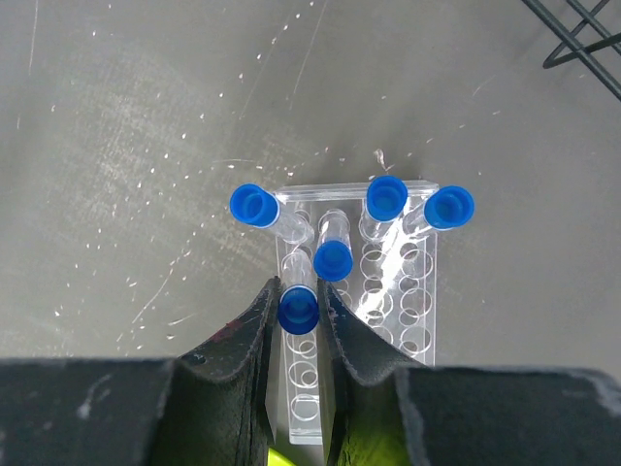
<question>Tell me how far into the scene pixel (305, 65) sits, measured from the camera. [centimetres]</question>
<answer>Roughly 19.5 centimetres</answer>
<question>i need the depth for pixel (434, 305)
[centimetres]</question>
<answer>Roughly 21.2 centimetres</answer>
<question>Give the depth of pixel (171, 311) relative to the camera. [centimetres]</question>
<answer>Roughly 23.0 centimetres</answer>
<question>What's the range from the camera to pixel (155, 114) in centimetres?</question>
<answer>Roughly 20.8 centimetres</answer>
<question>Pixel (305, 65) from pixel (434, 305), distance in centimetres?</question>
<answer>Roughly 14.7 centimetres</answer>
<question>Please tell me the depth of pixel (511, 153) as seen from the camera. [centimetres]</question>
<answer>Roughly 19.4 centimetres</answer>
